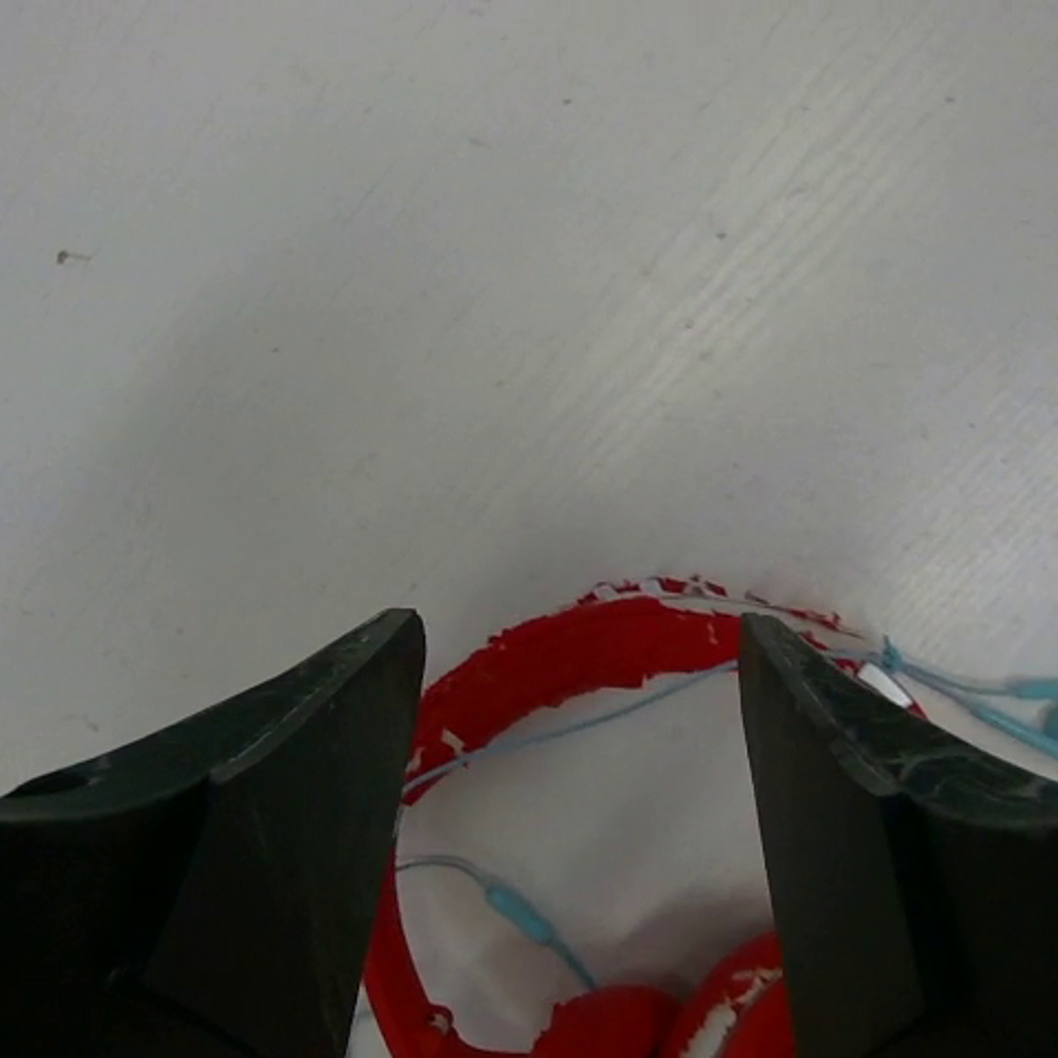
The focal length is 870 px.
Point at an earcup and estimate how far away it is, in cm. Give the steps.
Location: (620, 1019)
Edges: (552, 1021), (673, 1021)
Apparent span = 673 − 552 = 121 px
Actual span ≈ 3.2 cm
Distance = focal length × actual span ÷ apparent span = 870 × 3.2 ÷ 121 = 23.0 cm
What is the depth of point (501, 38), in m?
0.231
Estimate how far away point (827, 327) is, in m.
0.233
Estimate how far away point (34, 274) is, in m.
0.250
